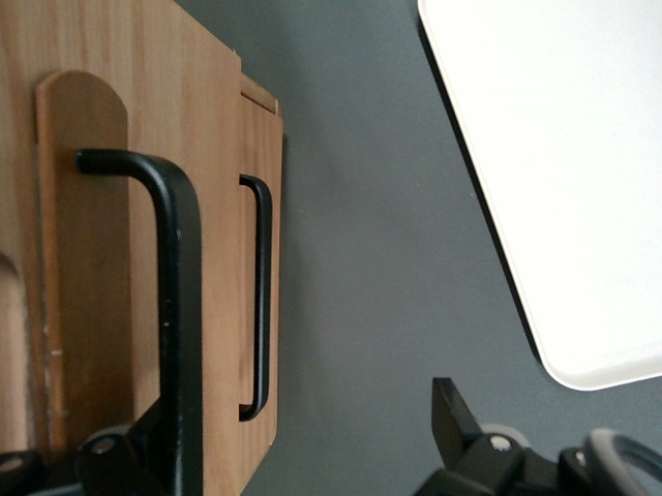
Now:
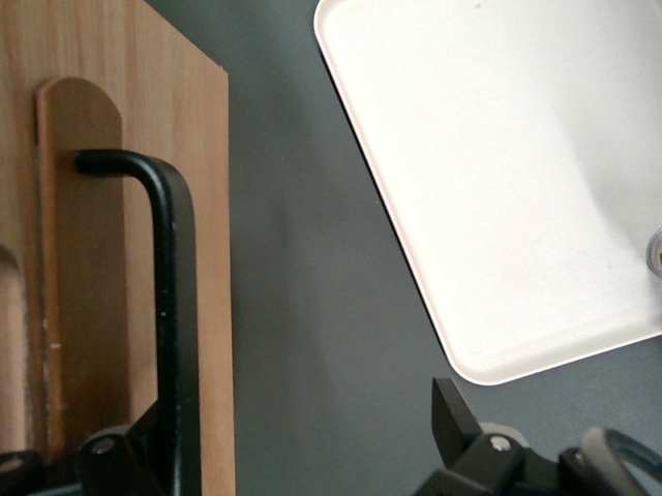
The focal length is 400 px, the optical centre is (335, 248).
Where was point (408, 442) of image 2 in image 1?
hidden
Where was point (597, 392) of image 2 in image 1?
out of view
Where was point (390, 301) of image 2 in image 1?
[480, 298]
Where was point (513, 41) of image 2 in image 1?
[642, 20]
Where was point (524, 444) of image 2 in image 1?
on the gripper
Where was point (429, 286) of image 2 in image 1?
[524, 285]
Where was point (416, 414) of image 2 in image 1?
[500, 416]
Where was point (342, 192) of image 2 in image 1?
[435, 182]
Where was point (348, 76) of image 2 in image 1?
[448, 56]
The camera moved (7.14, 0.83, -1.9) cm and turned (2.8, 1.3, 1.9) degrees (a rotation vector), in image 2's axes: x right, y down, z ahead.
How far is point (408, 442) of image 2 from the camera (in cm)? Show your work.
Same point in image 1: hidden, so can't triangulate
Estimated depth ≈ 38.3 cm
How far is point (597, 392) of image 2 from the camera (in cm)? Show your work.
Same point in image 1: out of view, so can't triangulate
Estimated depth ≈ 34.7 cm
